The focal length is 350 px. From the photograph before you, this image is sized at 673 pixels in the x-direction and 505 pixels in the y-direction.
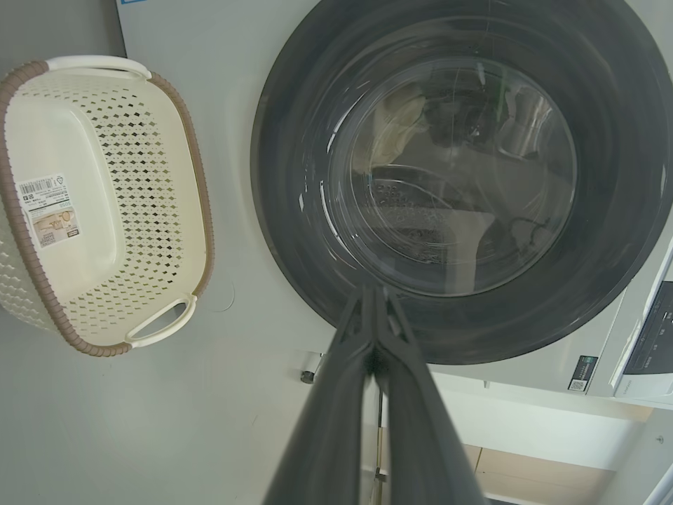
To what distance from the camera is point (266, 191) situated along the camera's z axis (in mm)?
442

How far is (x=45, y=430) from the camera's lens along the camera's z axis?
18.86 inches

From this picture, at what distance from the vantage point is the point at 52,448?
0.489m

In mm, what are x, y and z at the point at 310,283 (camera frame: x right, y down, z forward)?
(-34, 44, 486)

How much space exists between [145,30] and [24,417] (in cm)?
50.3

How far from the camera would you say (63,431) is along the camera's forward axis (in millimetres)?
503

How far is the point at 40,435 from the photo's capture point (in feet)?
1.548

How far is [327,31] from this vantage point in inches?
13.82

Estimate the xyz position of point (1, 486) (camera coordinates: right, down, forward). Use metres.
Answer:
(-0.404, 0.282, 0.426)

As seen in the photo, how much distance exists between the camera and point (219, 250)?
0.544 meters

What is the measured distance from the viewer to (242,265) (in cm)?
54.5

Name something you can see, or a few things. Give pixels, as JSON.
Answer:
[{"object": "door", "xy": [623, 176]}]
